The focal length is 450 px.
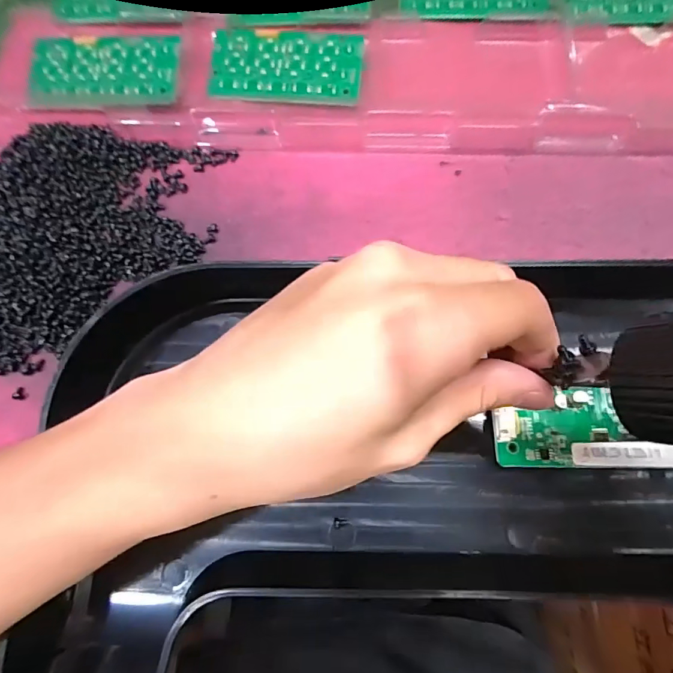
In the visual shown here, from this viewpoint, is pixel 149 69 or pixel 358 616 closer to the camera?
pixel 149 69

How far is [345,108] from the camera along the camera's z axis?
0.27m

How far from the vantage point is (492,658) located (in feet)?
1.14

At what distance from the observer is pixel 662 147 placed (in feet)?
0.87

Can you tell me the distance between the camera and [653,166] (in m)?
0.26

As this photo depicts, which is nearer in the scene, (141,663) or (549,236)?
(141,663)

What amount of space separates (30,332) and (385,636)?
31.3 cm

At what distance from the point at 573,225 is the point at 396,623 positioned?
0.998 feet

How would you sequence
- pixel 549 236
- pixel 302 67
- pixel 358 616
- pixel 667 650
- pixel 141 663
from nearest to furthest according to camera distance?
pixel 141 663 < pixel 549 236 < pixel 302 67 < pixel 358 616 < pixel 667 650

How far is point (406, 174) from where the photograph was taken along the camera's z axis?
0.27 meters

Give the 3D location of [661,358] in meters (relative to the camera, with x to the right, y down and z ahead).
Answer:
(0.079, 0.005, 0.109)

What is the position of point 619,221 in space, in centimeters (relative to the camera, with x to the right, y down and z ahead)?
(15.8, -6.5, 25.4)

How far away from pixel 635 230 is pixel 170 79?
286mm

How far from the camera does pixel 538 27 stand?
292mm

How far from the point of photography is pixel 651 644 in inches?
20.78

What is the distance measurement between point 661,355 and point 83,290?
0.25 meters

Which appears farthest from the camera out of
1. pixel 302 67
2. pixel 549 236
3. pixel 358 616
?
pixel 358 616

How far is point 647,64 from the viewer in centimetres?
28.6

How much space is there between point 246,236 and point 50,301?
10.6 centimetres

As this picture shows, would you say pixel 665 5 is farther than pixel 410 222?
Yes

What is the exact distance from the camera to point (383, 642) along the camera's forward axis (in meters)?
0.33

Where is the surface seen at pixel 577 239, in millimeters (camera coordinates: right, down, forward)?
(134, -54, 251)

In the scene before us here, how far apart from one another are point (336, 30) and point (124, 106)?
0.454 ft
